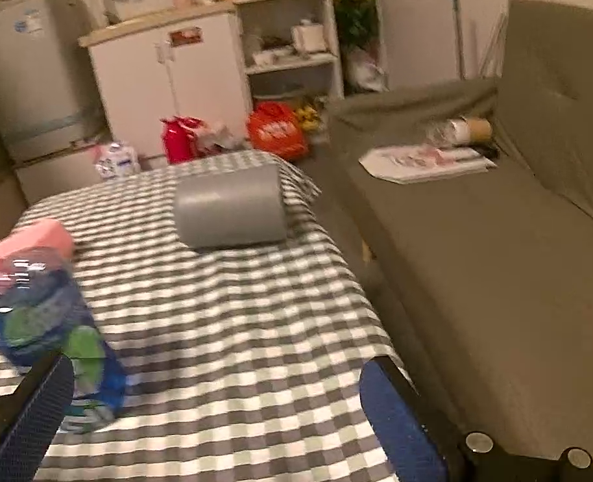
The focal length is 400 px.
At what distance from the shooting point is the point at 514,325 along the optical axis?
532mm

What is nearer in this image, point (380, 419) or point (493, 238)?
point (380, 419)

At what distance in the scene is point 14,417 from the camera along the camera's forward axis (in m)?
0.066

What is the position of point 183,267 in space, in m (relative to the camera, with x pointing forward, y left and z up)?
(0.365, 0.106, -0.025)

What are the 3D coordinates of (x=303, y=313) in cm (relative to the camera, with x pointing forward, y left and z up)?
(29.8, -0.6, -5.4)

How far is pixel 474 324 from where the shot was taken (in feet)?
1.805

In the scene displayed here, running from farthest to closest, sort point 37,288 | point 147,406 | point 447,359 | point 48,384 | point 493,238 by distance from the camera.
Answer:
point 493,238 > point 447,359 > point 147,406 > point 37,288 > point 48,384

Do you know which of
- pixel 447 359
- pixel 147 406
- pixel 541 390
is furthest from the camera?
pixel 447 359

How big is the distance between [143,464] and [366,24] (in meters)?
2.193

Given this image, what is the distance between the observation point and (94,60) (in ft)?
5.287

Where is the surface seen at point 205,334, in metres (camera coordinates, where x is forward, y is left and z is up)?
(0.289, 0.067, -0.071)

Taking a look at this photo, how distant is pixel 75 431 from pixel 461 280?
0.594 metres

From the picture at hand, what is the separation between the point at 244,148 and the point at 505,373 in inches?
65.40

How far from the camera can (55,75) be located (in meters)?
1.502

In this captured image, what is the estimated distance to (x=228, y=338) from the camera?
0.925 feet

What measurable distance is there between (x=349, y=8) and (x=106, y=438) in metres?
2.149

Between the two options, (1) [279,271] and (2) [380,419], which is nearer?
(2) [380,419]

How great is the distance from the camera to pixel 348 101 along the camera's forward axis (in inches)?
42.25

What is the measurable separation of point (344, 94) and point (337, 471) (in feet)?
7.244

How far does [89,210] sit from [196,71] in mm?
1482

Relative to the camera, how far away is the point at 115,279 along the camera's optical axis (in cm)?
35.6

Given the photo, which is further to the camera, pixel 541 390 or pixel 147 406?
pixel 541 390

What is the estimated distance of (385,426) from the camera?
9.8 centimetres
